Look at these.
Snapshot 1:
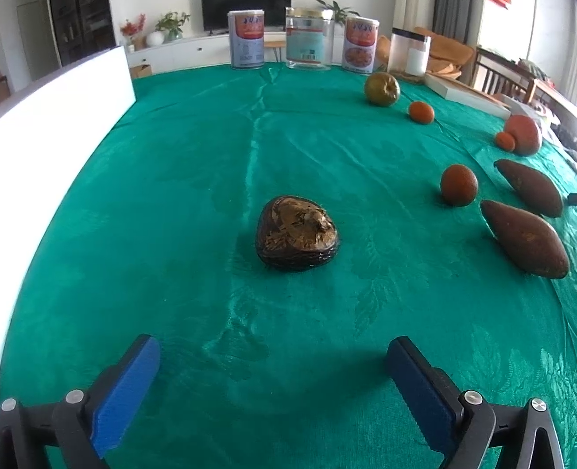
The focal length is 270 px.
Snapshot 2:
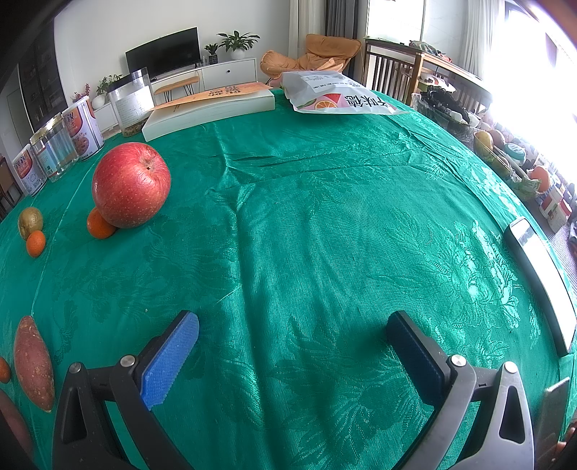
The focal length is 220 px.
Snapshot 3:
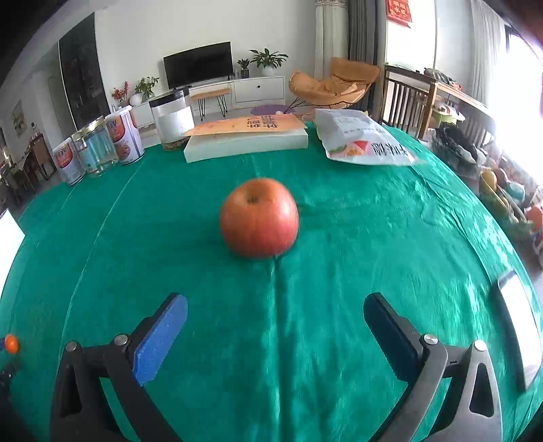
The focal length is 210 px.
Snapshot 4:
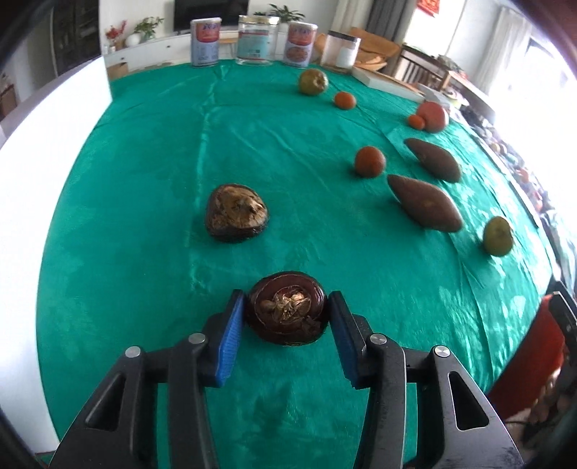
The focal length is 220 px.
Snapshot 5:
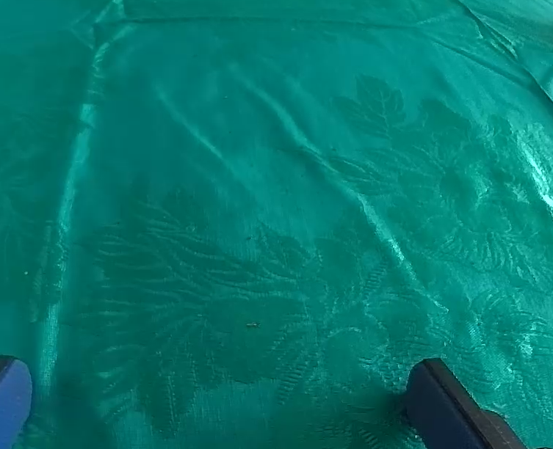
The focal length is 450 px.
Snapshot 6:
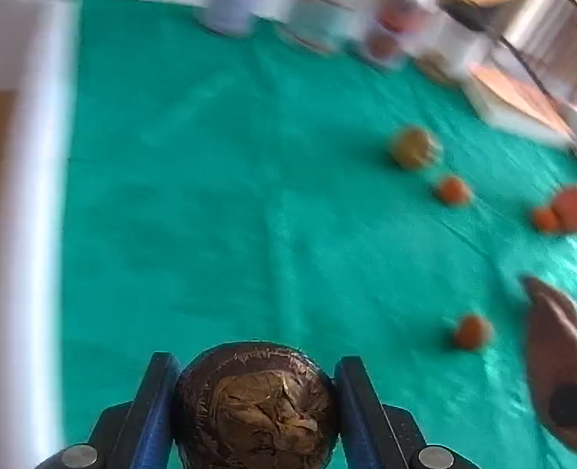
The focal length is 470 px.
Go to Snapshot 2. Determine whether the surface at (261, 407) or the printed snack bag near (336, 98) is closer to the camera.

The surface at (261, 407), it seems.

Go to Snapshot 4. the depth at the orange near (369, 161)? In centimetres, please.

Around 18.7 cm.

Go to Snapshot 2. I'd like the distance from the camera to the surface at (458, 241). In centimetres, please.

14.2 cm or so.

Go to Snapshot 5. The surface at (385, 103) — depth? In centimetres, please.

The depth is 19.0 cm.

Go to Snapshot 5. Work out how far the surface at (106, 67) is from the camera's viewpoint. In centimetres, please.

About 19.1 cm.

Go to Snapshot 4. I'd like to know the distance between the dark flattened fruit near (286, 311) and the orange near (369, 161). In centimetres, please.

roughly 15.8 cm

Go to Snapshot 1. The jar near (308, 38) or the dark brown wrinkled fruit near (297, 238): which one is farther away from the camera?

I'd go with the jar.

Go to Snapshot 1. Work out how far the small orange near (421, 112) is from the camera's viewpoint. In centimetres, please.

The camera is 28.7 cm from the small orange near (421, 112).

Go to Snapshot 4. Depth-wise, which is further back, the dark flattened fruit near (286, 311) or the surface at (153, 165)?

It would be the surface at (153, 165).

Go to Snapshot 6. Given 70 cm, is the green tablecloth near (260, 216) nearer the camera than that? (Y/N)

Y

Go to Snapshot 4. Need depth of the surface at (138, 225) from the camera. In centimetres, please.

Estimated at 14.0 cm.

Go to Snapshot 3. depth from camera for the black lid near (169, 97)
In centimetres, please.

Roughly 28.6 cm from the viewpoint.

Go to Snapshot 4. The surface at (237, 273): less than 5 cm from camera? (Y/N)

N

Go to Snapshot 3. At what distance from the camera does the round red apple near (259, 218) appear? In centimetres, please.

Around 14.9 cm.

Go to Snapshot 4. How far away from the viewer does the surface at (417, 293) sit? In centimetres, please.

I'd say 14.7 cm.

